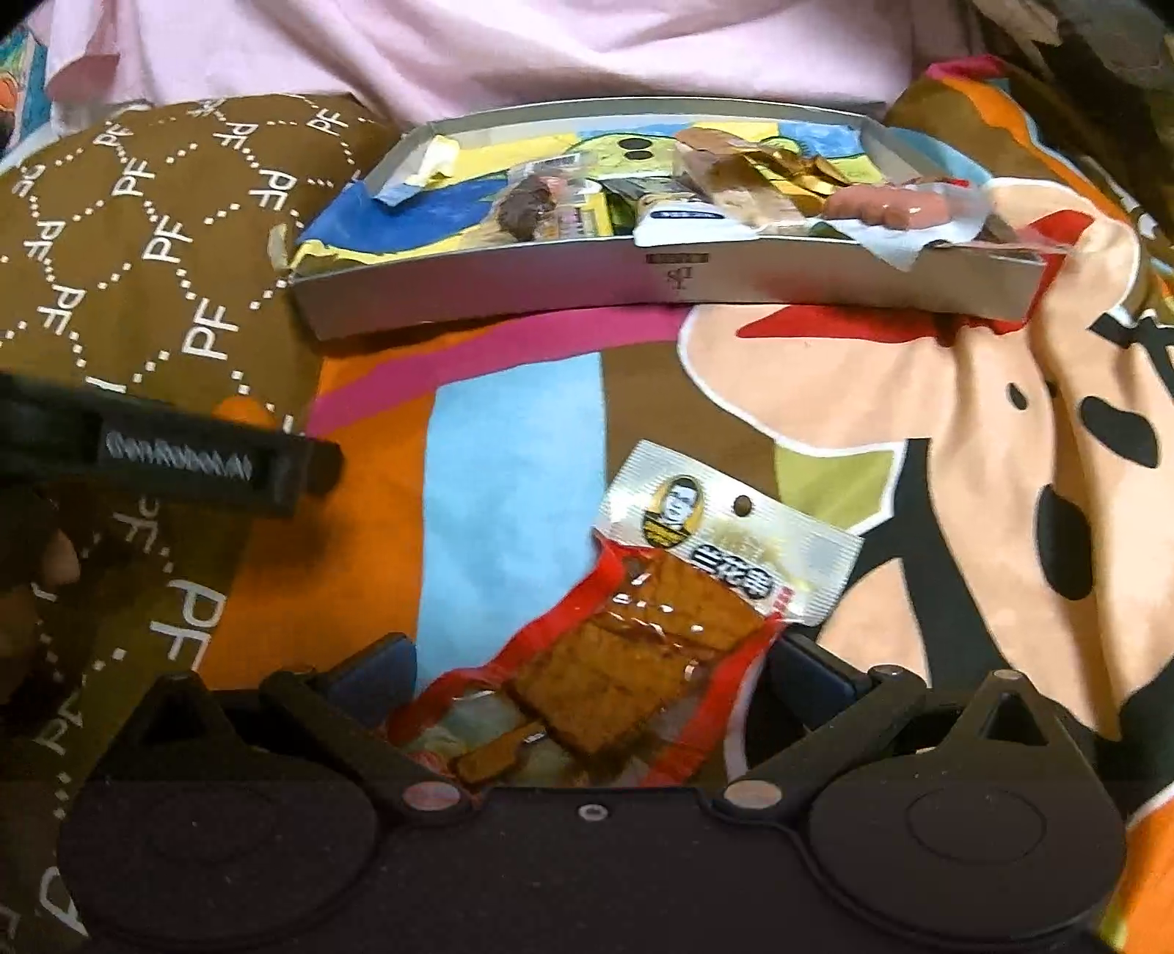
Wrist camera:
- If you cut the photo in half but wanted to keep the white packet at pixel (780,558), which half would you throw away, right or left?
- left
- Pushing the shallow grey tray at pixel (344,299) from its right side in the image, would it travel toward the middle or the edge of the photo?
- the edge
